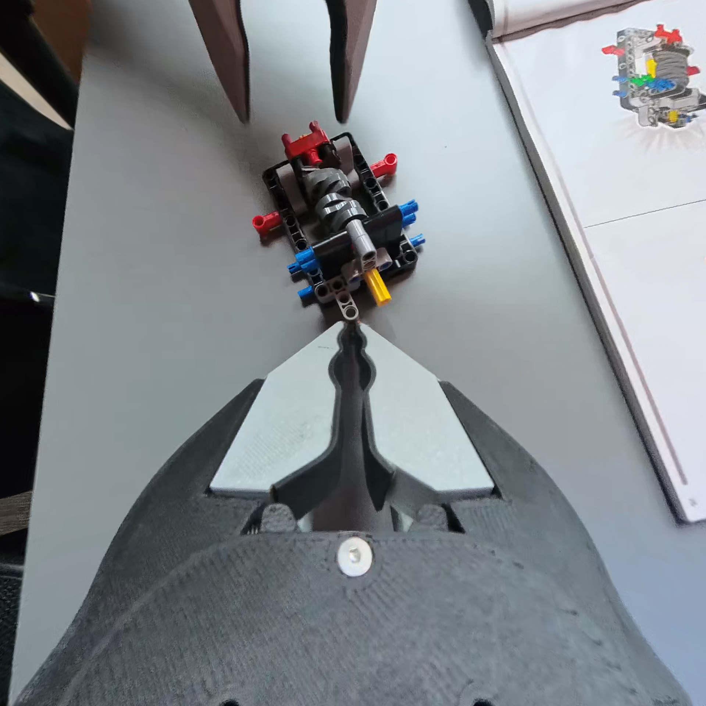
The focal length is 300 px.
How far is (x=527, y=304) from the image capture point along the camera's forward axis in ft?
0.49

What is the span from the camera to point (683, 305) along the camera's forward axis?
5.34 inches

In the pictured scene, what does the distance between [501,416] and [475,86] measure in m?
0.19

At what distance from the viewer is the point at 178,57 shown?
0.682 ft

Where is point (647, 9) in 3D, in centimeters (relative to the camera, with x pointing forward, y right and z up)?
(16.8, 16.7, 19.5)

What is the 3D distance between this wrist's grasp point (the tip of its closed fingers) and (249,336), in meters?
0.06

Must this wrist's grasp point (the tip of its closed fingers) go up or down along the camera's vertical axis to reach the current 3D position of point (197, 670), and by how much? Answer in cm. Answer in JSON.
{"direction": "down", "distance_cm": 5.5}

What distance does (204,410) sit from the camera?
0.512 feet

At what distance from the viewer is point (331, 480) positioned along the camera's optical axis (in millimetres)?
77

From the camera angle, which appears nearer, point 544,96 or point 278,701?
point 278,701

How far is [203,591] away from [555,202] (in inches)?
7.98

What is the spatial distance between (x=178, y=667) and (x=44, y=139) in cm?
32.2

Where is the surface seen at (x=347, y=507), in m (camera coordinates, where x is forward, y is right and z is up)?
(0.138, -0.002, -0.072)

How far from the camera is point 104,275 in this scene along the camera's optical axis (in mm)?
180

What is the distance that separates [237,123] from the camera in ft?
0.63

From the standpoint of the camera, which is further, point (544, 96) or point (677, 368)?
point (544, 96)

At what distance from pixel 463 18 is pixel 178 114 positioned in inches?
7.62

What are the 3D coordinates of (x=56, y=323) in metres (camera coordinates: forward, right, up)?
(0.176, -0.177, 0.018)

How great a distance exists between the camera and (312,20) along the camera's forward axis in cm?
20.1

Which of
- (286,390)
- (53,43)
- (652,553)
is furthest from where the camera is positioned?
(53,43)

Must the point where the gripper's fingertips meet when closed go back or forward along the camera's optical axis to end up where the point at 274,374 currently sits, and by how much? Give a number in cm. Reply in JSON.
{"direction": "back", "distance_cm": 5.5}

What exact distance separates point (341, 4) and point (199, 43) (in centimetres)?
15.5

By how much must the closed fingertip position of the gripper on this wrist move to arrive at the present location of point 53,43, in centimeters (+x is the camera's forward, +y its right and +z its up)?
(54.1, -70.1, 71.0)

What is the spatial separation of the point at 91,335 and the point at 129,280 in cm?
3.8

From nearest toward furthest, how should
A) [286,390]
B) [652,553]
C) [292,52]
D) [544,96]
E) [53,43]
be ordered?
[286,390] < [652,553] < [544,96] < [292,52] < [53,43]

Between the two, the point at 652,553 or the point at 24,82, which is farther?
the point at 24,82

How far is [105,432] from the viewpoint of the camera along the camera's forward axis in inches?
6.28
